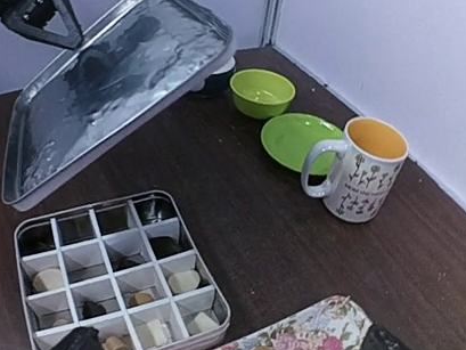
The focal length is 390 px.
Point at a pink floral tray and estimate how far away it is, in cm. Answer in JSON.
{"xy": [315, 343], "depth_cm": 35.7}
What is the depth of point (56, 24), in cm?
72.1
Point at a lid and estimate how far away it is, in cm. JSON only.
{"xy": [157, 42], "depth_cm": 27.3}
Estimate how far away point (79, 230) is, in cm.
41.4
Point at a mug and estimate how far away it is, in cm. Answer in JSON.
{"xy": [343, 187], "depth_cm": 47.4}
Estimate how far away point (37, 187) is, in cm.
22.3
